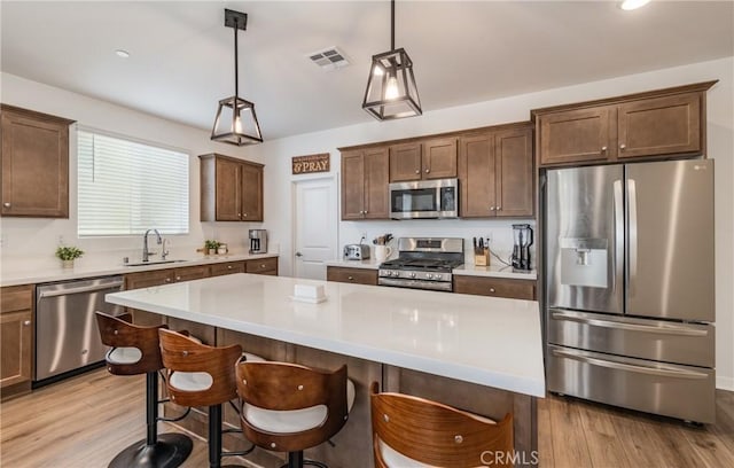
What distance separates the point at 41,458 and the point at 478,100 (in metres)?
4.62

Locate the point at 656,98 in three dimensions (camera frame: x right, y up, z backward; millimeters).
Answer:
(2233, 1048, -2574)

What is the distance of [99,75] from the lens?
306 cm

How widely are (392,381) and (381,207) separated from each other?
9.31 ft

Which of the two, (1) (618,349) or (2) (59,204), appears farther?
(2) (59,204)

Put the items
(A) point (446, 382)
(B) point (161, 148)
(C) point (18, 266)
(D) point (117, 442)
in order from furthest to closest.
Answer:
(B) point (161, 148) → (C) point (18, 266) → (D) point (117, 442) → (A) point (446, 382)

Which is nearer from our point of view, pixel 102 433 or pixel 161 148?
pixel 102 433

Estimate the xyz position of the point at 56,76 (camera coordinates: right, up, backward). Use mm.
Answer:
(-2871, 1459, -3090)

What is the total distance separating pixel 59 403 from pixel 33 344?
56 centimetres

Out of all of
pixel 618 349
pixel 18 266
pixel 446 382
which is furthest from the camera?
pixel 18 266

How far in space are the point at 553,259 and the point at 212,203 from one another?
4.18 m

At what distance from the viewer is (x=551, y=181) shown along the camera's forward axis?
2.75 m

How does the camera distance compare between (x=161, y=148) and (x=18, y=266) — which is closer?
(x=18, y=266)

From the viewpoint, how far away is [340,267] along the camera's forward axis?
13.1ft

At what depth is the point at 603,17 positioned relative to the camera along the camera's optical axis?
7.42ft

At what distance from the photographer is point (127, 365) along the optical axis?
1818 mm

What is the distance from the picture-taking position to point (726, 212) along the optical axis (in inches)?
111

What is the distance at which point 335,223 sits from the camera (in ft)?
15.9

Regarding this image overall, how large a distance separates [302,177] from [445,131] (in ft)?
7.36

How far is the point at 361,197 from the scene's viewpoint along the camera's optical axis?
13.9 feet

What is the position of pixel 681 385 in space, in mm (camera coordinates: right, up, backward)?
(2193, -1059, -2326)

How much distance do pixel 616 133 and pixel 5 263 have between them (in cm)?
541

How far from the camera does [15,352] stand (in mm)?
2666
